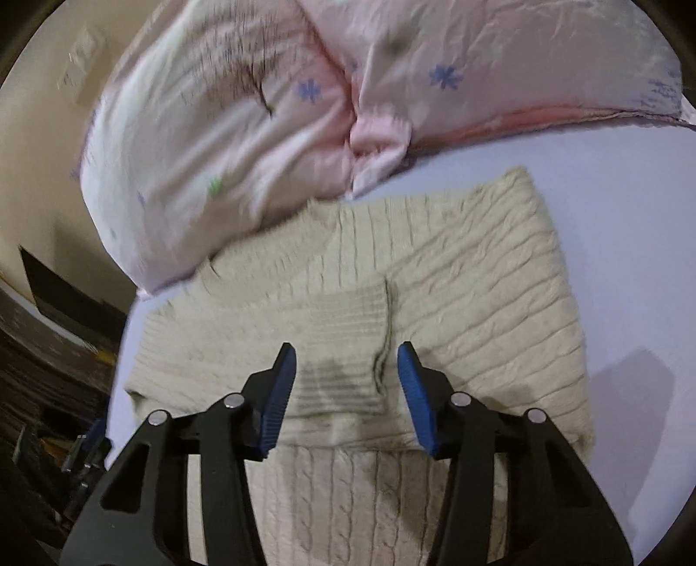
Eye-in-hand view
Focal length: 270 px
Question: How far is pixel (300, 116) from where the picture was taken in inches? Digits only.
Answer: 7.4

Question: How far is pixel (291, 187) from where the picture was taken in inches? Digits only.
Answer: 8.5

Question: How far is pixel (304, 96) from where the picture was taken in inches? Digits only.
Answer: 7.1

Question: How far is pixel (486, 178) from where the picture was taken in inches? Digits only.
Answer: 6.2

Question: How far is pixel (162, 259) from where the picture was taken in inches? Digits only.
Answer: 11.6

